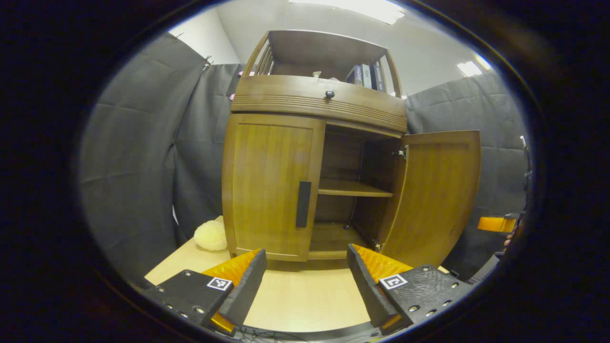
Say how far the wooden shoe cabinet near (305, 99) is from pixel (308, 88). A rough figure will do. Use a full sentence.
The wooden shoe cabinet near (305, 99) and pixel (308, 88) are 3 centimetres apart.
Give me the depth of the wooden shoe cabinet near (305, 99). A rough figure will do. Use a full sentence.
Seen from the camera, the wooden shoe cabinet near (305, 99) lies at a depth of 23 centimetres.
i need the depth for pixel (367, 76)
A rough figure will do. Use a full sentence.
The range from the camera to pixel (367, 76) is 27 centimetres.
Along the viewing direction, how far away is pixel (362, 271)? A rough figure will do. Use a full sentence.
In camera coordinates, pixel (362, 271) has a depth of 9 centimetres.
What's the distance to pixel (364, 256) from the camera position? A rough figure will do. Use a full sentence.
The scene depth at pixel (364, 256) is 11 centimetres.
